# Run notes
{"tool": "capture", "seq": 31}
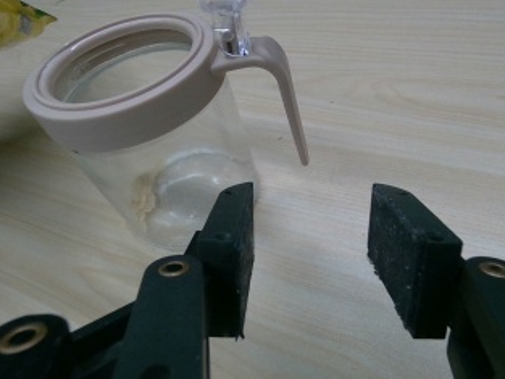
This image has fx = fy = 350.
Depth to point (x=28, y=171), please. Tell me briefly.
0.269m or so.

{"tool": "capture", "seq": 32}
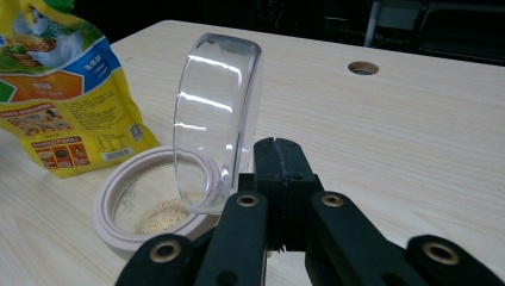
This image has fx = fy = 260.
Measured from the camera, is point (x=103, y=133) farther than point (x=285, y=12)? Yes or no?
No

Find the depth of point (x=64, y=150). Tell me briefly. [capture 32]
0.285m, roughly.

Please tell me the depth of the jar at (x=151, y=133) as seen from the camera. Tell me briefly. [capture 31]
0.130m, roughly.

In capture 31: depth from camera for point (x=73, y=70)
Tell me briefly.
Depth: 0.164m.

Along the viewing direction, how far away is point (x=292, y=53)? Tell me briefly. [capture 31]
0.298m.

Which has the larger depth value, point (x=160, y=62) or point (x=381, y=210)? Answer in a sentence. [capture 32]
Point (x=160, y=62) is the farther one.

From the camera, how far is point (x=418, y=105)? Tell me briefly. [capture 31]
0.226m.

